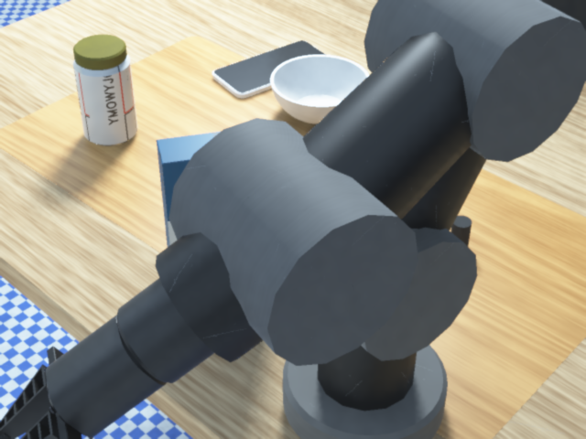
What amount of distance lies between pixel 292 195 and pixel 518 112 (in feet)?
0.60

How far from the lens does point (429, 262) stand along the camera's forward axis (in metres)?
0.65

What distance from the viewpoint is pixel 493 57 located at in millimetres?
581

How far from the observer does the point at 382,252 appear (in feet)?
1.75

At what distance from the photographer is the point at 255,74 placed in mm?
1207

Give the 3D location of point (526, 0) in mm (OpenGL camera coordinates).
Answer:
(146, 137, -605)

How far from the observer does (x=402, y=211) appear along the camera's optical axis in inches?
22.88

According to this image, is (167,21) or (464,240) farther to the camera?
(167,21)

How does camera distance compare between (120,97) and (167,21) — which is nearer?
(120,97)

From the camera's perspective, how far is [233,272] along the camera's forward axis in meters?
0.53

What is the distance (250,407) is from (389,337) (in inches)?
7.15

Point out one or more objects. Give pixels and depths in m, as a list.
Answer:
- jar (104, 90): 1.046 m

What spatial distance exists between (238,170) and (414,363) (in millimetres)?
286

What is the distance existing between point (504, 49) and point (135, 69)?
737 millimetres

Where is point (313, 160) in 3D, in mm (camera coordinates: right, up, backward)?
(12, 33, -551)

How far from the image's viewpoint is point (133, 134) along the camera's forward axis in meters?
1.10

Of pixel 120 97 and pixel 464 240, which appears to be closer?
pixel 464 240

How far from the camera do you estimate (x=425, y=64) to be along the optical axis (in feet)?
1.95
